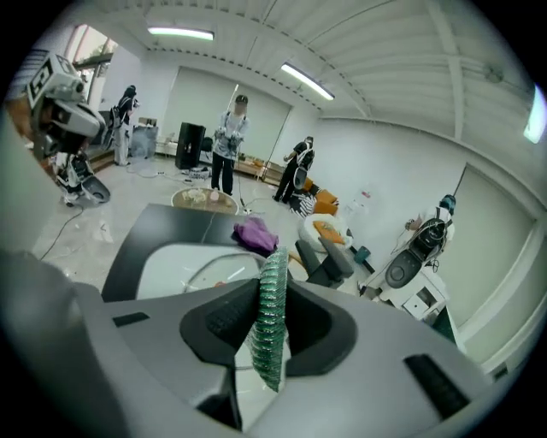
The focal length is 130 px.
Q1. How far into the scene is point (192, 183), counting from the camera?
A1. About 224.9 centimetres from the camera.

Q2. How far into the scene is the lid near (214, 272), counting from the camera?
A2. About 34.9 centimetres from the camera.

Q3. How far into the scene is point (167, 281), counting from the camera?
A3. About 24.3 centimetres from the camera.

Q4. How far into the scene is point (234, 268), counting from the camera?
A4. About 37.3 centimetres from the camera.

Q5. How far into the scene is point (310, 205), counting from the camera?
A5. About 274.3 centimetres from the camera.

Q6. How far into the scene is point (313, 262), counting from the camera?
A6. About 27.5 centimetres from the camera.

